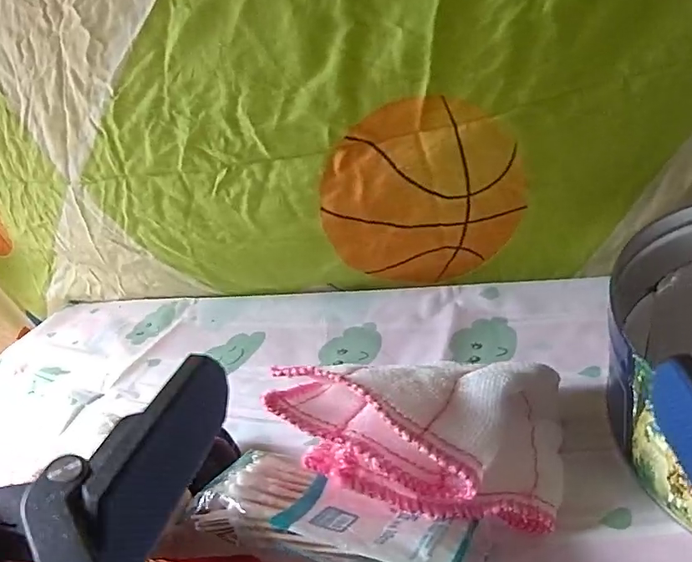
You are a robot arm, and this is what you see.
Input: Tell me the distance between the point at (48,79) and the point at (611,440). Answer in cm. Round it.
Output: Approx. 50 cm.
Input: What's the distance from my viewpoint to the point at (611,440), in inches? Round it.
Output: Approx. 9 in.
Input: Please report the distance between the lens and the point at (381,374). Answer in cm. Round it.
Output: Approx. 22 cm.
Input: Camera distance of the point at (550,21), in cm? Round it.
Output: Approx. 26 cm.
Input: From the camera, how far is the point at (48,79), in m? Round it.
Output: Approx. 0.38 m.
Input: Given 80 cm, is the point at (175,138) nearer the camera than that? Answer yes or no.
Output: Yes.
